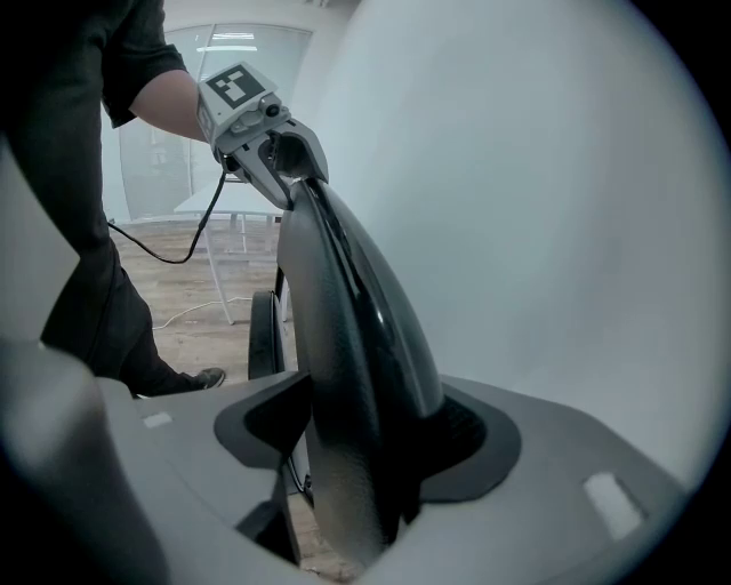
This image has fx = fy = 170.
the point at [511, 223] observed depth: 10.0 centimeters
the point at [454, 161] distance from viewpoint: 13.8 centimeters
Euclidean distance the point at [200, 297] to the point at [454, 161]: 156.2 centimeters
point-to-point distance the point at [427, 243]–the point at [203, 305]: 144.7 centimeters
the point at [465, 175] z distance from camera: 12.9 centimeters
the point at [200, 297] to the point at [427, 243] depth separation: 82.7 centimeters
